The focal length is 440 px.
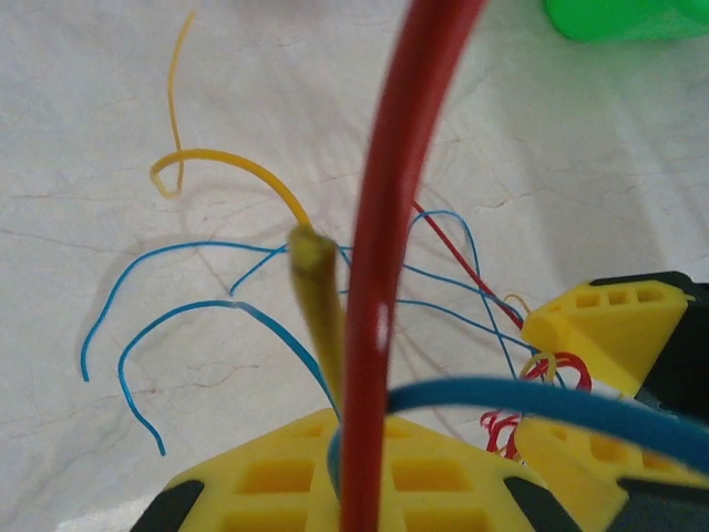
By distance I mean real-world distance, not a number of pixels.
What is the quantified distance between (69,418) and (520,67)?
355 millimetres

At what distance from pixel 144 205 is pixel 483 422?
0.795 ft

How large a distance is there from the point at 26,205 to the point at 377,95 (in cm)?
19.6

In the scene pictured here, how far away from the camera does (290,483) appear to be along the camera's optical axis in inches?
2.83

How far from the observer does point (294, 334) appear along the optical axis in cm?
24.0

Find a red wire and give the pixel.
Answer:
(382,276)

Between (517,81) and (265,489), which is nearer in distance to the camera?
(265,489)

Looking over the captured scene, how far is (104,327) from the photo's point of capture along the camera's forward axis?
20.4 cm

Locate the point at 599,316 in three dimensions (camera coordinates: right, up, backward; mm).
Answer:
(108, -21, -185)

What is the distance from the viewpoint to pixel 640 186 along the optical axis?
14.37 inches

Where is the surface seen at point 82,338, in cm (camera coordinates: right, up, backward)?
(-12.3, -3.3, -20.0)

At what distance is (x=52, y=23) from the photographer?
7.95 inches

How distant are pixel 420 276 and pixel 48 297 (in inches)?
7.79

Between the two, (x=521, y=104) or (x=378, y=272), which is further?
(x=521, y=104)

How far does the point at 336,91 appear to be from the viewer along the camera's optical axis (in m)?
0.258

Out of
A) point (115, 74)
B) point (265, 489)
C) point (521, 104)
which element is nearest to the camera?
point (265, 489)

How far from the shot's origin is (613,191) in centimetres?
35.1

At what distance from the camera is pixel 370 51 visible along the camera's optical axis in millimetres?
268

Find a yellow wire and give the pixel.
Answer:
(317, 294)

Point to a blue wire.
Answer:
(497,394)
